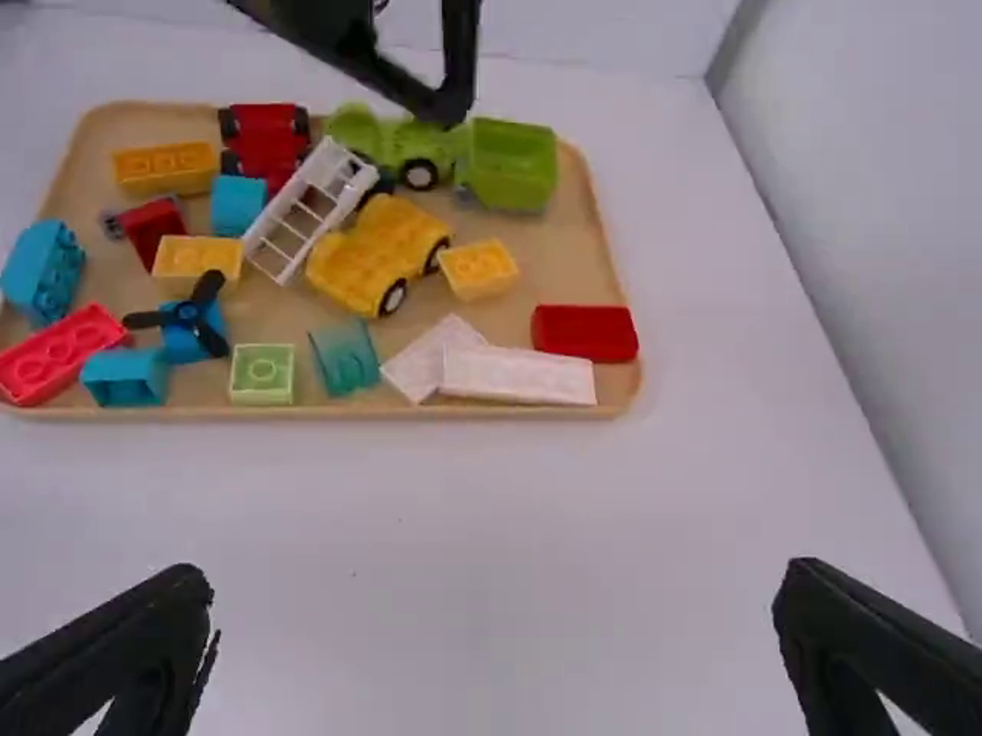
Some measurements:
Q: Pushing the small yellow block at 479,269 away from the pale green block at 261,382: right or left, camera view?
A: right
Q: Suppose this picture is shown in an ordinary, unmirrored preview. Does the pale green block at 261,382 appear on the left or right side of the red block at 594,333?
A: left
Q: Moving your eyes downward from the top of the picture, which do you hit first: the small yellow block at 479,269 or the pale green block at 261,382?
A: the small yellow block
